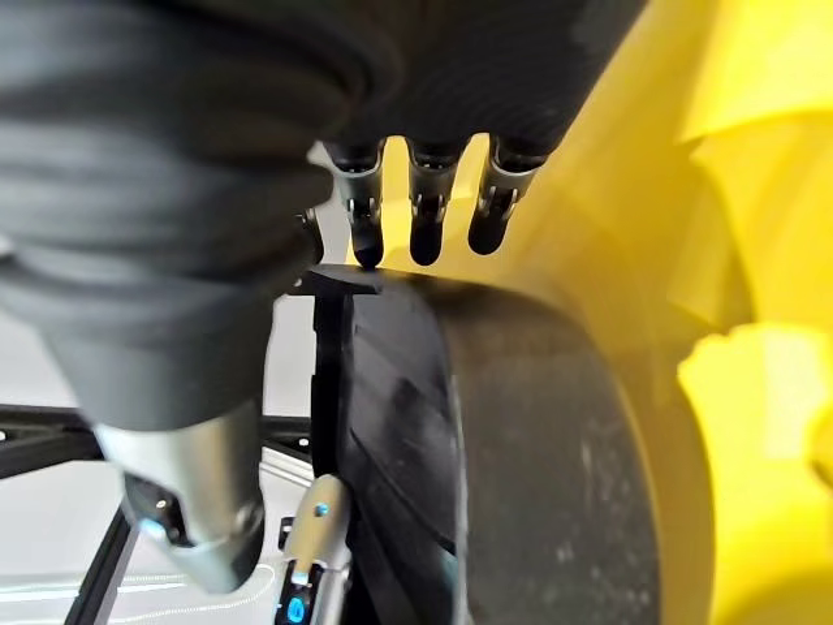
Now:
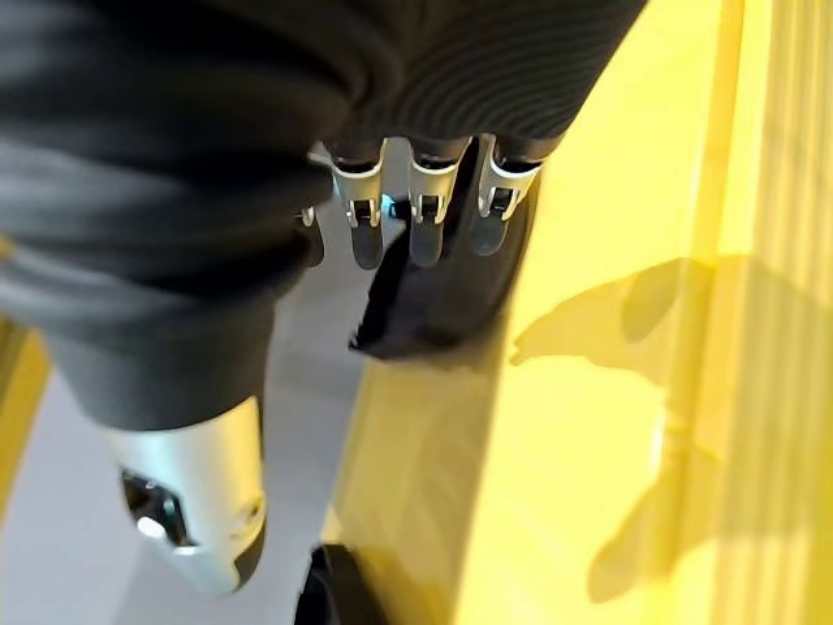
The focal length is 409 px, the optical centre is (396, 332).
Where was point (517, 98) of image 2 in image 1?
on the gripper
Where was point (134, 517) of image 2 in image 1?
on the gripper
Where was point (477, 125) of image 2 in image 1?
on the gripper
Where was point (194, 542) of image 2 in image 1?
on the gripper
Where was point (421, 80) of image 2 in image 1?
on the gripper
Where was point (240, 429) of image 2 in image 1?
on the gripper
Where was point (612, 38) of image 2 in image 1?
on the gripper
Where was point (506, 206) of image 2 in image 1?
on the gripper
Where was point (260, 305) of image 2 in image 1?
on the gripper
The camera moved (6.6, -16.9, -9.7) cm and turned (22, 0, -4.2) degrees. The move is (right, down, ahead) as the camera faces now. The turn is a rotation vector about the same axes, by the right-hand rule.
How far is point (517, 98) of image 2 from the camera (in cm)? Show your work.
Match in image 1: it moves with the camera, so can't triangulate
Estimated depth ≈ 7.8 cm
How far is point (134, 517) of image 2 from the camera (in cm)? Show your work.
Match in image 1: it moves with the camera, so can't triangulate
Estimated depth ≈ 7.7 cm
